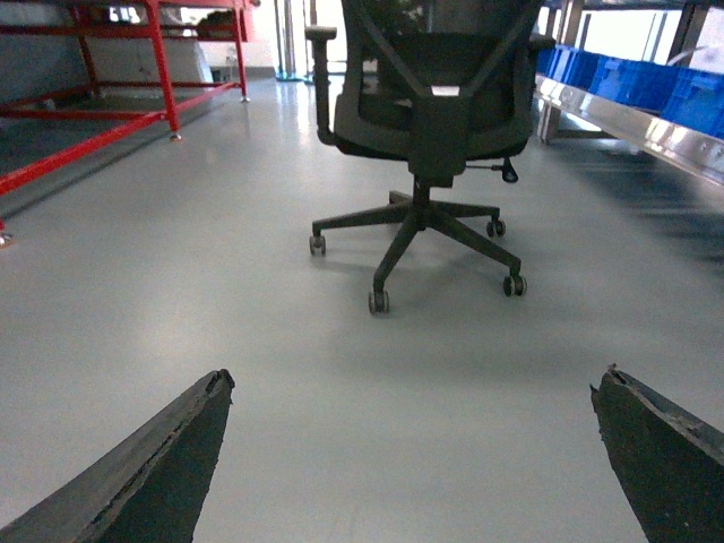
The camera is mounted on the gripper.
Please report the distance between the lens and the spot at (507, 113). Give it in cm.

105.2 cm

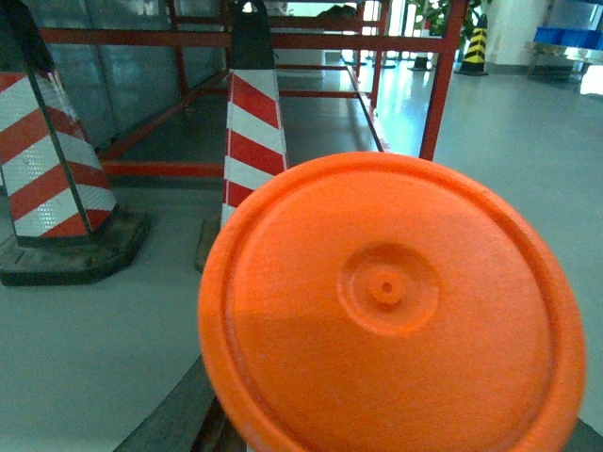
Please report the distance between the lens and the spot at (85, 233). Give it in cm.

100.8 cm

